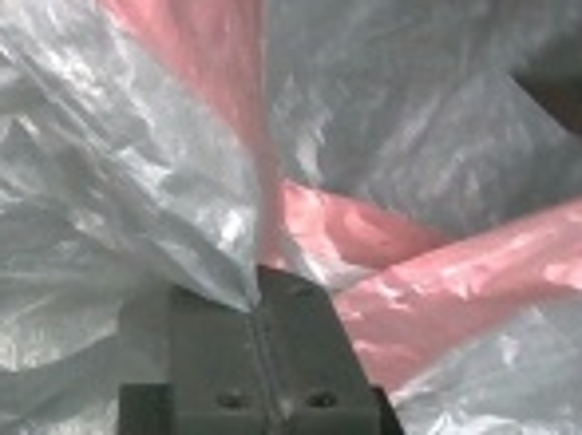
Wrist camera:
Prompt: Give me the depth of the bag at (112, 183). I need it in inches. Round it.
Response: 4 inches

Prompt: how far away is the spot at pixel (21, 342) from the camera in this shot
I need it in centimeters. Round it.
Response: 12 centimeters

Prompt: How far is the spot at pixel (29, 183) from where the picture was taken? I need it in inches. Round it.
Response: 4 inches

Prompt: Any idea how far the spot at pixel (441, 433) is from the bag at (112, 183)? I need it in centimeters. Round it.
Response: 5 centimeters

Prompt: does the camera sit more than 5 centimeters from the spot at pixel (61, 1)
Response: yes

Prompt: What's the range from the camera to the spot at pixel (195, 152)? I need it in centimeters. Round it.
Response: 10 centimeters

